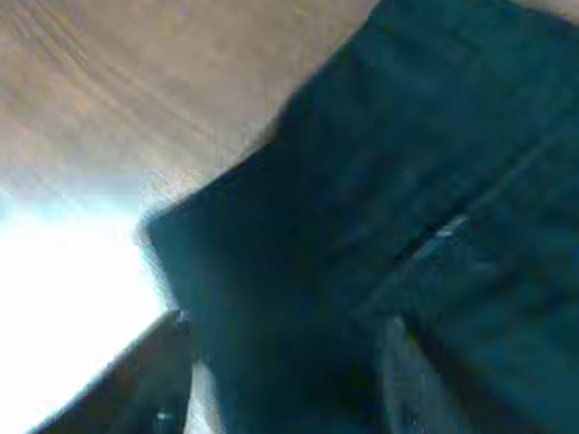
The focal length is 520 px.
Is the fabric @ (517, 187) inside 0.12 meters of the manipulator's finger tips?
No.
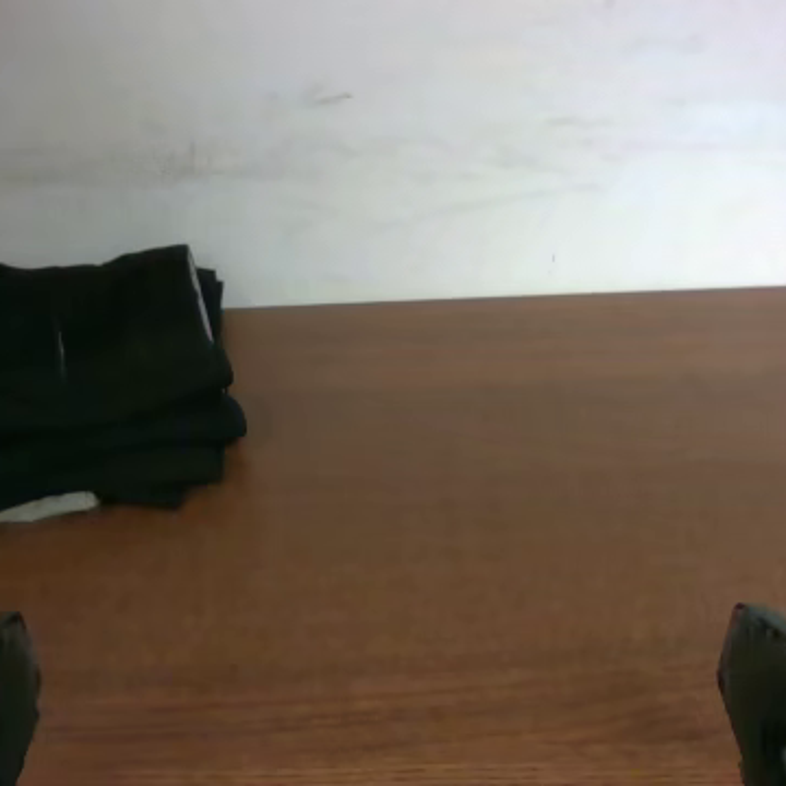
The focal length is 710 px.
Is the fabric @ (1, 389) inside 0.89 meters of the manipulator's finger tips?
Yes.
